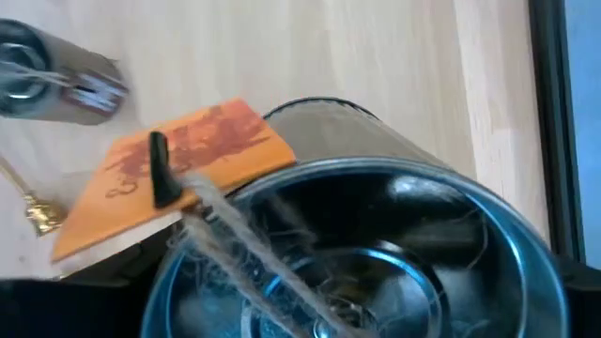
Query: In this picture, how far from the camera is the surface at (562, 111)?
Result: 12.5 in
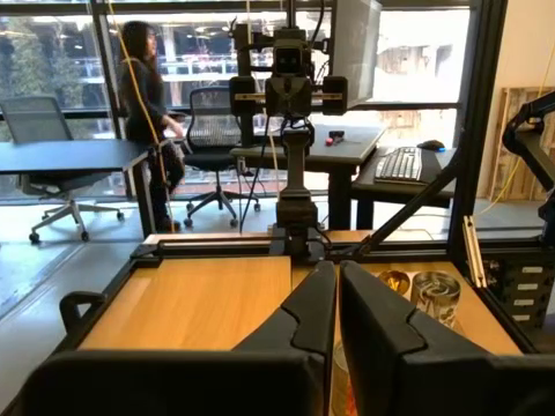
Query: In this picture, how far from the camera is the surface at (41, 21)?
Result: 120.7 in
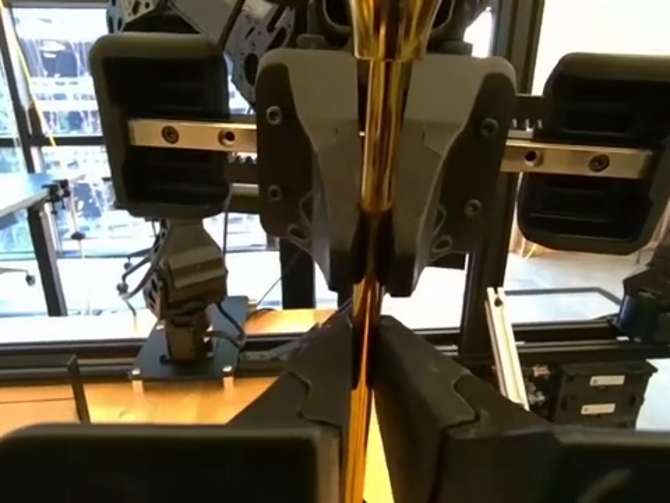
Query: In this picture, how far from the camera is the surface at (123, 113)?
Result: 6.0 in
